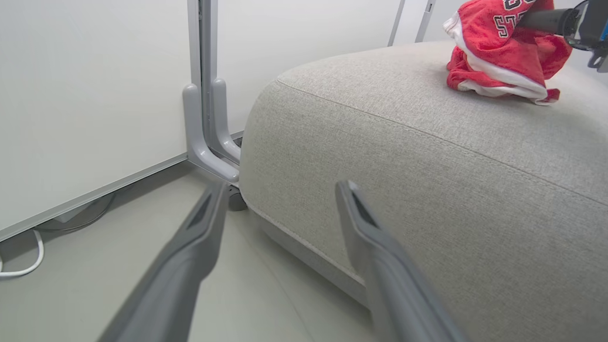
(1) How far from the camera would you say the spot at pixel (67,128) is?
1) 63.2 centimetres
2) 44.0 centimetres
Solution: 2) 44.0 centimetres
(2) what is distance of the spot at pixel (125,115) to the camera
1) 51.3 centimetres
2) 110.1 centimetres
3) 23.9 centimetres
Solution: 1) 51.3 centimetres
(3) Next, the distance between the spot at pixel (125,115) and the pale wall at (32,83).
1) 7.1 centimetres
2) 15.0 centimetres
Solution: 2) 15.0 centimetres
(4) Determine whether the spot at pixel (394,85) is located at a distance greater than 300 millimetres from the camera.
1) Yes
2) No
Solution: 1) Yes
